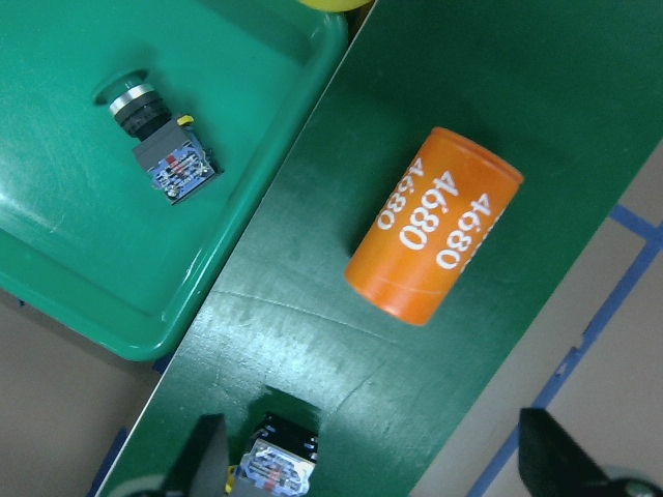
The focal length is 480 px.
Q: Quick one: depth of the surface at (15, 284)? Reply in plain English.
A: 30.0 centimetres from the camera.
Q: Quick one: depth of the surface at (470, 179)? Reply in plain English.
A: 19.2 centimetres from the camera.
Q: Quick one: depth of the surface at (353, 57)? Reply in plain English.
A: 22.6 centimetres from the camera.
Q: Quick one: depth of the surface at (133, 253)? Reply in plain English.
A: 31.7 centimetres from the camera.
